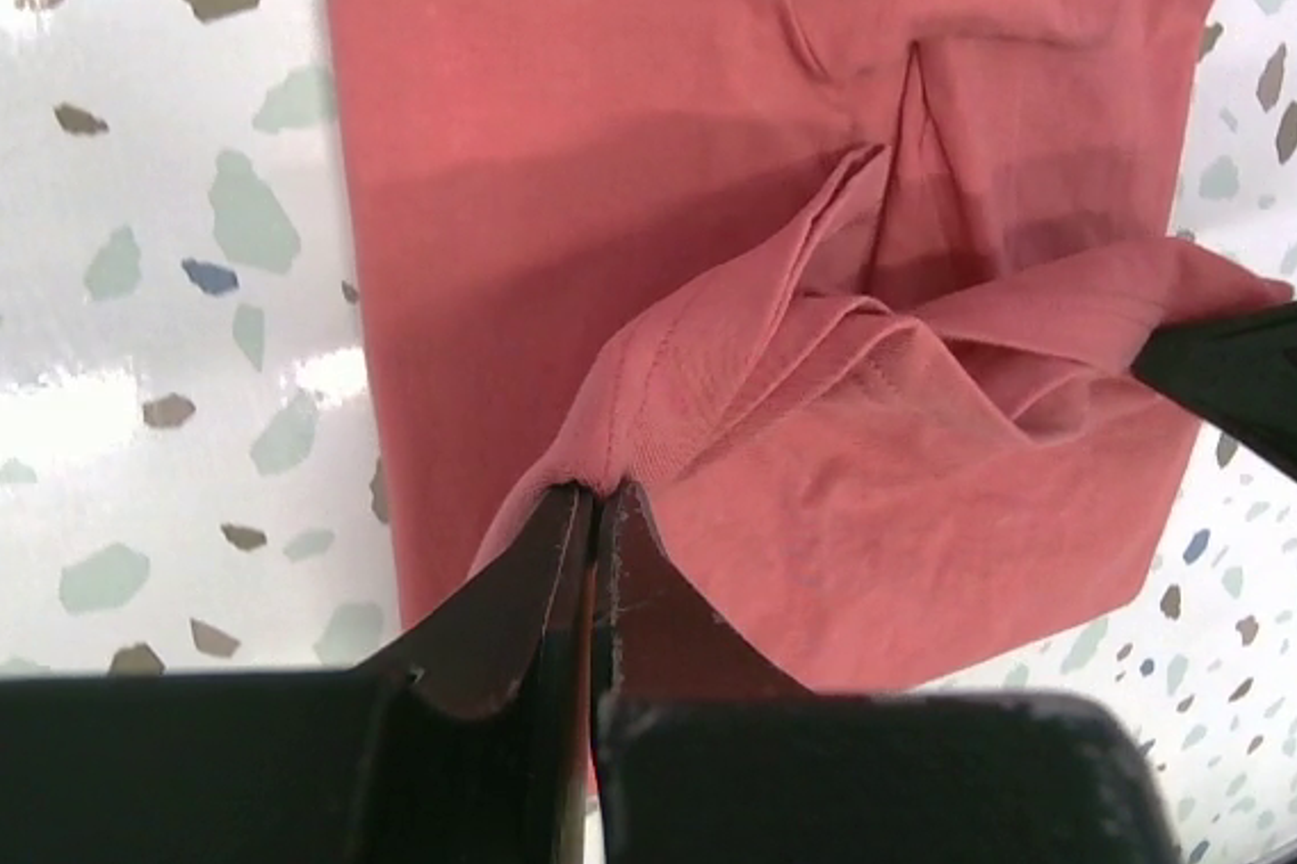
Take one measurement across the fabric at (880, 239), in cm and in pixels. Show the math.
Actual size ≈ 19.7 cm
Edges: (356, 239), (1165, 239)
Size in pixels = 1165 − 356 = 809 px
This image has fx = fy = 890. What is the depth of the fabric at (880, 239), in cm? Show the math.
Distance from the camera = focal length × actual size / size in pixels = 890 × 19.7 / 809 = 21.7 cm
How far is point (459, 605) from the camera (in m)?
0.090
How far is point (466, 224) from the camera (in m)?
0.197
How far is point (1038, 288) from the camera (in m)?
0.214
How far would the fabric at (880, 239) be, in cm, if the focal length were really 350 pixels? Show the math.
Distance from the camera = focal length × actual size / size in pixels = 350 × 19.7 / 809 = 8.5 cm
